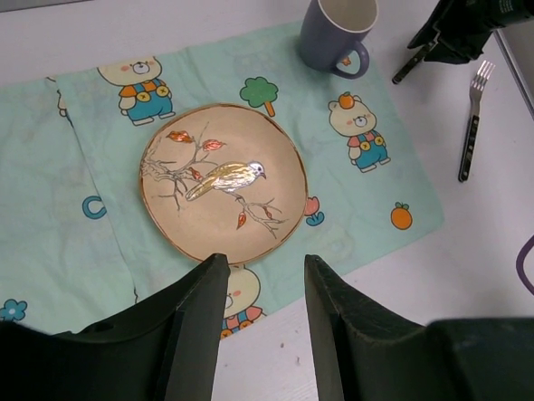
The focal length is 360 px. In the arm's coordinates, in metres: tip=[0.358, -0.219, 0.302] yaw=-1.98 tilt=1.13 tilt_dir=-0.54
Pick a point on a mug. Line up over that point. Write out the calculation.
Mug: at (336, 26)
Spot straight below the gripper: (210, 289)
Offset right in the picture ≈ 0.126 m
Offset up in the picture ≈ 0.298 m
Picture right, in the arm's axes = (cos(yaw), sin(yaw)) = (cos(-1.98), sin(-1.98)) = (-0.398, -0.917)
Picture up, in the arm's axes = (-sin(yaw), cos(yaw)) = (0.917, -0.398)
Move = offset right × picture right + offset up × picture up = 0.126 × (-0.398, -0.917) + 0.298 × (0.917, -0.398) = (0.223, -0.234) m
Target = tip + move = (0.358, -0.219) + (0.223, -0.234) = (0.581, -0.453) m
Length of the move = √(0.223² + (-0.234)²) = 0.323 m
Lined up before the move (within 0.02 m)? 0.323 ≥ 0.02, so no
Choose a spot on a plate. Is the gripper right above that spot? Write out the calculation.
Plate: at (224, 183)
Spot straight below the gripper: (210, 289)
Offset right in the picture ≈ 0.012 m
Offset up in the picture ≈ 0.128 m
Picture right, in the arm's axes = (cos(yaw), sin(yaw)) = (cos(-1.98), sin(-1.98)) = (-0.398, -0.917)
Picture up, in the arm's axes = (-sin(yaw), cos(yaw)) = (0.917, -0.398)
Move = offset right × picture right + offset up × picture up = 0.012 × (-0.398, -0.917) + 0.128 × (0.917, -0.398) = (0.113, -0.062) m
Target = tip + move = (0.358, -0.219) + (0.113, -0.062) = (0.471, -0.281) m
Length of the move = √(0.113² + (-0.062)²) = 0.129 m
Lined up (within 0.02 m)? 0.129 ≥ 0.02, so no
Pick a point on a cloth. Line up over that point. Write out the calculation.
Cloth: at (358, 219)
Spot straight below the gripper: (210, 289)
Offset right in the picture ≈ 0.198 m
Offset up in the picture ≈ 0.094 m
Picture right, in the arm's axes = (cos(yaw), sin(yaw)) = (cos(-1.98), sin(-1.98)) = (-0.398, -0.917)
Picture up, in the arm's axes = (-sin(yaw), cos(yaw)) = (0.917, -0.398)
Move = offset right × picture right + offset up × picture up = 0.198 × (-0.398, -0.917) + 0.094 × (0.917, -0.398) = (0.007, -0.219) m
Target = tip + move = (0.358, -0.219) + (0.007, -0.219) = (0.365, -0.438) m
Length of the move = √(0.007² + (-0.219)²) = 0.219 m
Lined up before the move (within 0.02 m)? 0.219 ≥ 0.02, so no
